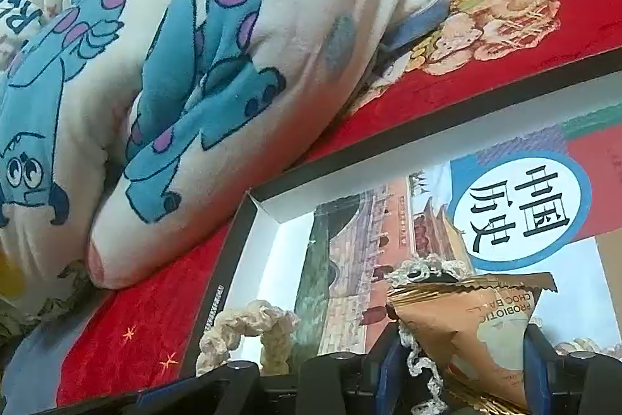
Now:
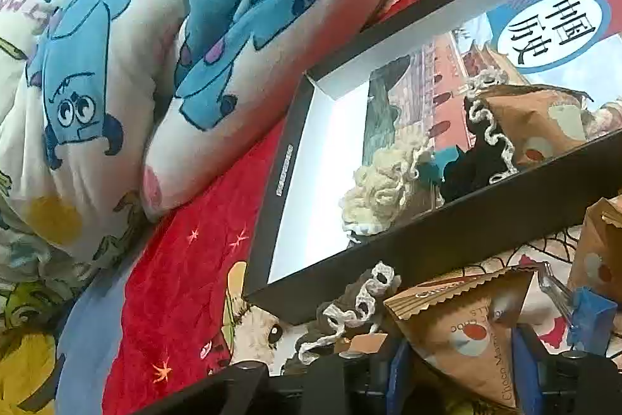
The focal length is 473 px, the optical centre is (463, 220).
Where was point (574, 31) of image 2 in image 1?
[544, 218]
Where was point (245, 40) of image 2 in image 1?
[193, 135]
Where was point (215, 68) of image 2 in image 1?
[162, 158]
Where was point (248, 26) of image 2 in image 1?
[198, 120]
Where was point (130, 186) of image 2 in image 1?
[75, 255]
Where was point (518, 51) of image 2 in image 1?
[476, 231]
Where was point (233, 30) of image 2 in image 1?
[184, 121]
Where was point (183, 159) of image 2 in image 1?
[126, 246]
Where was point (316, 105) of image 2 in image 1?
[258, 227]
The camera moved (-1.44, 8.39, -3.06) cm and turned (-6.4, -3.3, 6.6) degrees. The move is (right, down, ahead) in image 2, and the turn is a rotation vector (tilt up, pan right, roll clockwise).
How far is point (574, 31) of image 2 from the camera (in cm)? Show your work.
In image 1: (544, 218)
Lens distortion: too large to triangulate
Depth by eye ~ 27.2 cm
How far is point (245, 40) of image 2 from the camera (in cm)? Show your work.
In image 1: (193, 135)
Lens distortion: too large to triangulate
Depth by eye ~ 39.0 cm
